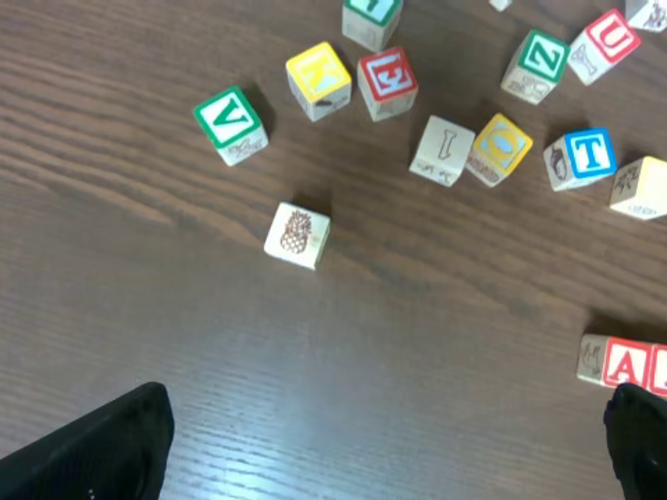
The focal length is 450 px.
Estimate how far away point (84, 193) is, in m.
0.276
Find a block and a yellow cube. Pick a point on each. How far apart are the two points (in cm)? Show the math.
Block: pixel (225, 115), depth ≈ 26.1 cm
Yellow cube: pixel (500, 147), depth ≈ 27.8 cm
Difference in the image plane ≈ 16.4 cm
Depth difference = 27.8 − 26.1 = 1.7 cm
Total distance = √(difference in the image plane² + depth difference²) = √(16.4² + 1.7²) = 16.5 cm
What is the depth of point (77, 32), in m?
0.288
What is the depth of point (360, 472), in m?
0.275
